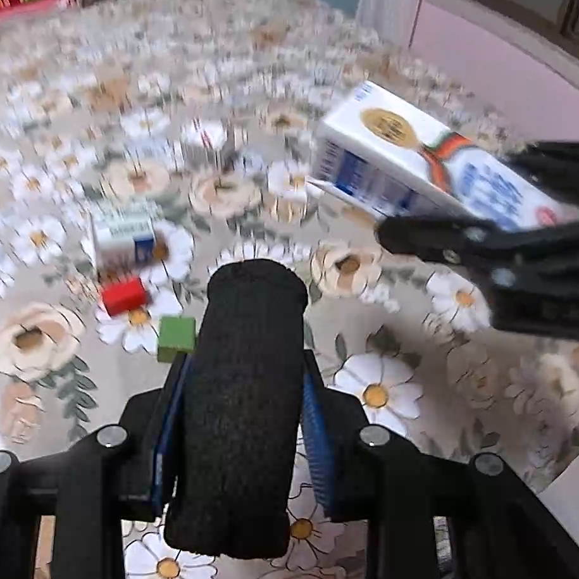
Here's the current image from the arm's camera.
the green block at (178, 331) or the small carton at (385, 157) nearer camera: small carton
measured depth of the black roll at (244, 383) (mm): 93
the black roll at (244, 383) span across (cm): 3
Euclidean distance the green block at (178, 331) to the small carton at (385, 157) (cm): 22
